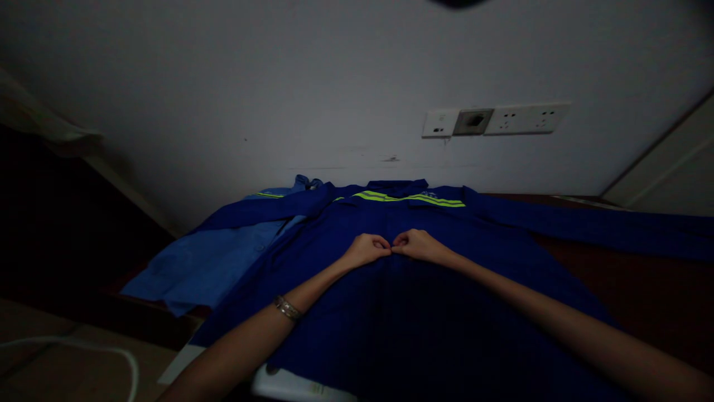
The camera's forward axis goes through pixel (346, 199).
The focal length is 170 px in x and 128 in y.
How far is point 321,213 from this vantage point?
1.702 ft

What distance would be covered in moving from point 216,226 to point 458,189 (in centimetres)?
80.6

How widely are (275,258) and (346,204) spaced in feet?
0.942

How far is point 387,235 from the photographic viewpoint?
0.413m

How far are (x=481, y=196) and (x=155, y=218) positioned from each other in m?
1.909

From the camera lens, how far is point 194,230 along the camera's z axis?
0.510m

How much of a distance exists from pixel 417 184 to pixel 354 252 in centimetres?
45.1

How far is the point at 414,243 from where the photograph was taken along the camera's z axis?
32.0 centimetres

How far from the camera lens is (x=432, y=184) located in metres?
0.641

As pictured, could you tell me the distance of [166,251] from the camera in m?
0.427

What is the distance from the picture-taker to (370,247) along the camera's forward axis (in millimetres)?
342

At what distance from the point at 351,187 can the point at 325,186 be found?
111mm

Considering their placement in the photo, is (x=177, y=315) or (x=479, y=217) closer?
(x=177, y=315)

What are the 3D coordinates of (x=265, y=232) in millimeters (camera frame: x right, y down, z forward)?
(-210, 115, 449)

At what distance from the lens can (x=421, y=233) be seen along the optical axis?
0.332 metres

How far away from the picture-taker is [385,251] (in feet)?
1.149

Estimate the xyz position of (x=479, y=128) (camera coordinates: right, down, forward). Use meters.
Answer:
(0.391, -0.270, 0.503)

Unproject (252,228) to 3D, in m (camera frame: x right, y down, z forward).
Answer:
(-0.258, 0.110, 0.477)

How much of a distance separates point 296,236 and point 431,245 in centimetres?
29.8
